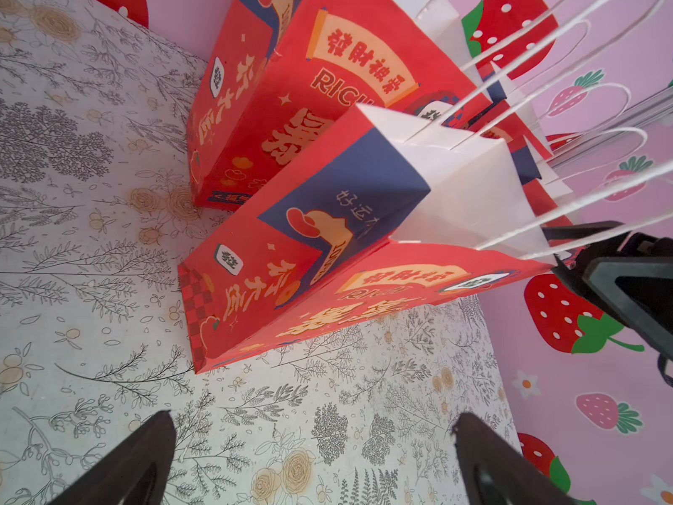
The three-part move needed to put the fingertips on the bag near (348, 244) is 1 centimeter right, 3 centimeters up and 8 centimeters forward.
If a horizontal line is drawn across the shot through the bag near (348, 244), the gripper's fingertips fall below it.
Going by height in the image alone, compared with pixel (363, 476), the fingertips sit higher.
